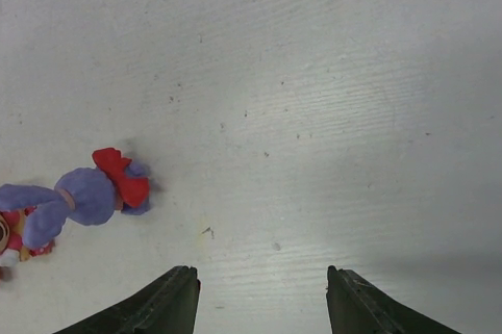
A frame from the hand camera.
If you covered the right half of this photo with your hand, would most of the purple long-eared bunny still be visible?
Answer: yes
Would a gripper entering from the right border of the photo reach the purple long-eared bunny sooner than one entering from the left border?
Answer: no
